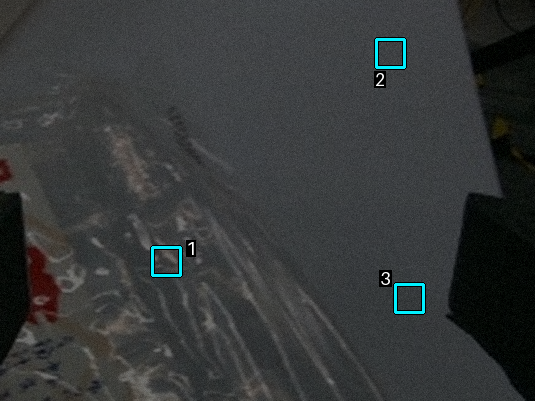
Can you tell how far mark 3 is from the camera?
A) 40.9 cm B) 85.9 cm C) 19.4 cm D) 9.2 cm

C

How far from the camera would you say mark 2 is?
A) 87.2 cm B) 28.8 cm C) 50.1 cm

B

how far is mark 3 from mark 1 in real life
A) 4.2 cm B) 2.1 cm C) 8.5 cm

C

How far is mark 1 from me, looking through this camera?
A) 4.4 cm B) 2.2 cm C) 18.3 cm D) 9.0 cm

C

